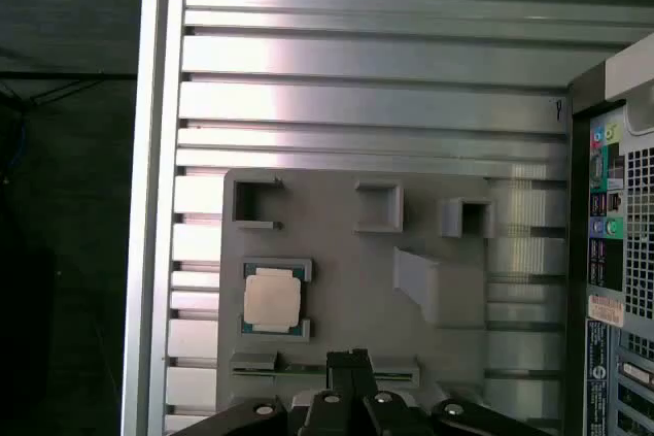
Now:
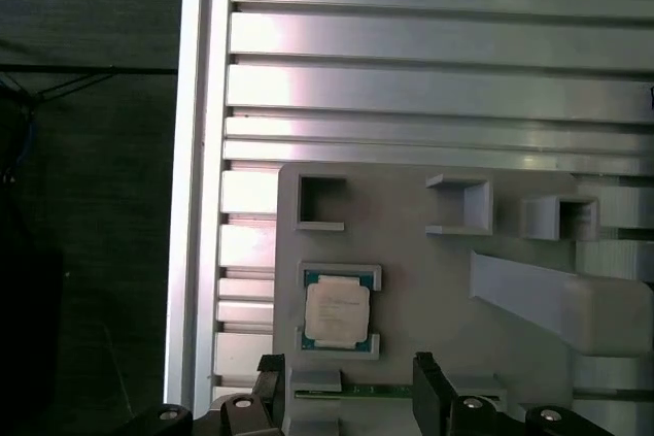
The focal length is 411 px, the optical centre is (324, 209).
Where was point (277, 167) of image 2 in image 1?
[223, 172]
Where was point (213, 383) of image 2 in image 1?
[167, 364]
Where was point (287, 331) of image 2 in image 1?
[230, 317]
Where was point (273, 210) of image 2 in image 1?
[220, 211]
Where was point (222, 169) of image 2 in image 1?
[176, 175]
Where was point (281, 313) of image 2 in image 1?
[224, 302]
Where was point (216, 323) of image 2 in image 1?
[170, 311]
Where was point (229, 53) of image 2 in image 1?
[182, 72]
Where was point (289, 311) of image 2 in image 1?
[232, 300]
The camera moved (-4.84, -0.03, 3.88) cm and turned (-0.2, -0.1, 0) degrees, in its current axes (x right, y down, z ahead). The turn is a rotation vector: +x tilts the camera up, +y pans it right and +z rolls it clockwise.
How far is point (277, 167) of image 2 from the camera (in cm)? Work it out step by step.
In image 1: (223, 172)
Lens distortion: small
Without the rotation = (223, 172) rotated by (0.2, 0.1, 0) degrees = (224, 171)
Parallax in x = 224 − 277 = -53 px
Pixels from centre = 224 − 324 = -100 px
Depth = (focal length × move right − pixels from centre × move ahead) ÷ parallax = (411 × (-4.84) − (-100) × 3.88) ÷ (-53) = (-1989.24 − (-388)) ÷ (-53) = -1601.24 ÷ (-53) = 30.2 cm
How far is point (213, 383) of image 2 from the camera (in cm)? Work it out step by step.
In image 1: (167, 364)
Lens distortion: small
Without the rotation = (167, 364) rotated by (0.2, 0.1, 0) degrees = (168, 362)
Parallax in x = 168 − 213 = -45 px
Pixels from centre = 168 − 324 = -156 px
Depth = (focal length × move right − pixels from centre × move ahead) ÷ parallax = (411 × (-4.84) − (-156) × 3.88) ÷ (-45) = (-1989.24 − (-605.28)) ÷ (-45) = -1383.96 ÷ (-45) = 30.8 cm
